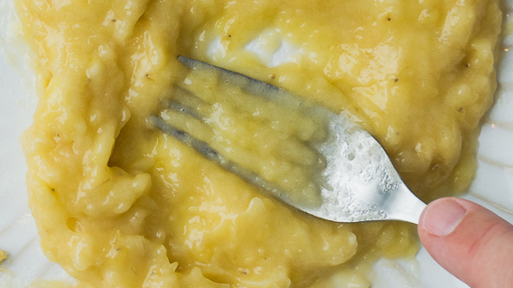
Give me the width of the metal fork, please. 26 millimeters
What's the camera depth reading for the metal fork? 408 millimeters
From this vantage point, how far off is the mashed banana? 416 millimeters
